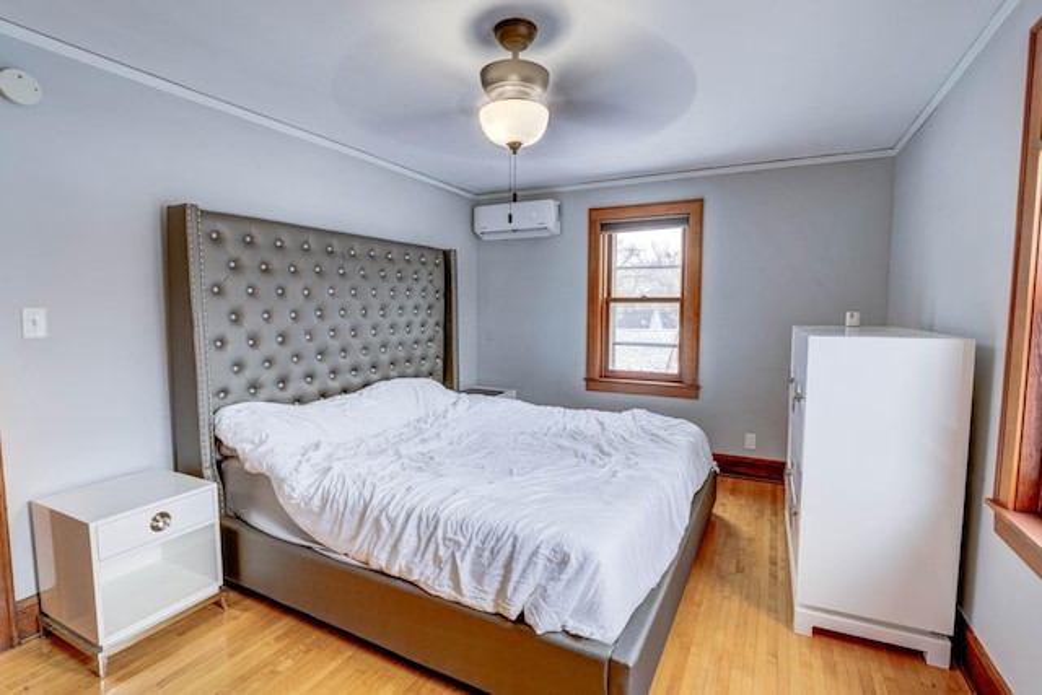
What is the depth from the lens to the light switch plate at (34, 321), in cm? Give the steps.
Edge pixels: (34, 307), (34, 338)
Physical span across the view ≈ 11.7 cm
Span in the image = 338 − 307 = 31 px
Focal length ≈ 500 px
Distance from the camera = focal length × physical span / span in the image = 500 × 11.7 / 31 = 188.7 cm
